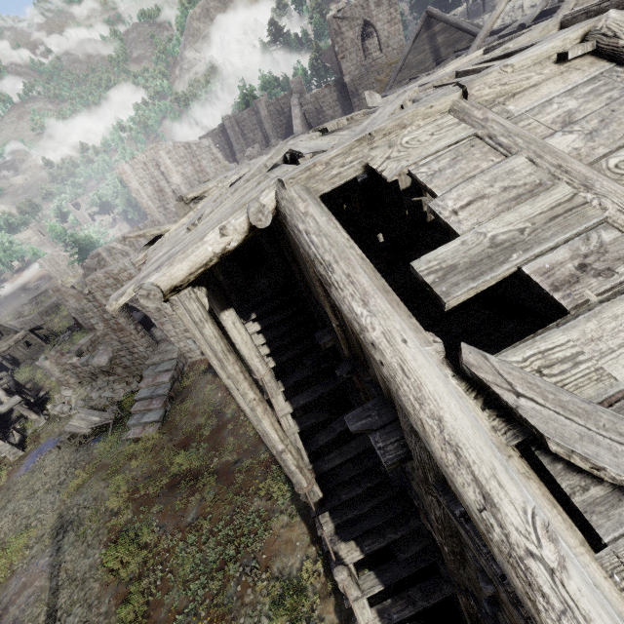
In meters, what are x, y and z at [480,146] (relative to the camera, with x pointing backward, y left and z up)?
(-3.77, -2.03, 1.99)

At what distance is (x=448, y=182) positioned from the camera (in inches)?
142

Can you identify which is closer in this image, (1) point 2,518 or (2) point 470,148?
(2) point 470,148

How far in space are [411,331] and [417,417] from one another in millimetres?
724

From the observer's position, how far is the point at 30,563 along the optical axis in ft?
43.2

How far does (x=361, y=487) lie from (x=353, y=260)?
628 cm

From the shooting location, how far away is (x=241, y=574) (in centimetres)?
965

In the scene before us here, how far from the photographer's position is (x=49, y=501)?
15781 mm

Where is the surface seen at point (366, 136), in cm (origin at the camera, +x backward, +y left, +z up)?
(-400, -69, 224)

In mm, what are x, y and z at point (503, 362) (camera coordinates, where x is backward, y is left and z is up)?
(-2404, -1476, -387)

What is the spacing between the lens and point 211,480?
42.9ft

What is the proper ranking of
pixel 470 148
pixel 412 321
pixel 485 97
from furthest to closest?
pixel 485 97, pixel 470 148, pixel 412 321

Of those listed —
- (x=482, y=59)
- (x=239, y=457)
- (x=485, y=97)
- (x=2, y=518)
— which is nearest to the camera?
(x=485, y=97)

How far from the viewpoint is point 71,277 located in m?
73.4

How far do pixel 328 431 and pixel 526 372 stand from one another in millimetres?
6464

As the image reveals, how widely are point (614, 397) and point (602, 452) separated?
0.55 metres

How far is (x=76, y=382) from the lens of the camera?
78.1 ft

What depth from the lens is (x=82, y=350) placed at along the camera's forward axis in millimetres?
25000

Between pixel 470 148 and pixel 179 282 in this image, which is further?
pixel 179 282

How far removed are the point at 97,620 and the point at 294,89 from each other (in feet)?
142

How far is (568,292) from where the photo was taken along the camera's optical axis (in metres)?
2.74

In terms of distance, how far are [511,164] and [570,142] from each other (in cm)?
65

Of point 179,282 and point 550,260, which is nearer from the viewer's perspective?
point 550,260
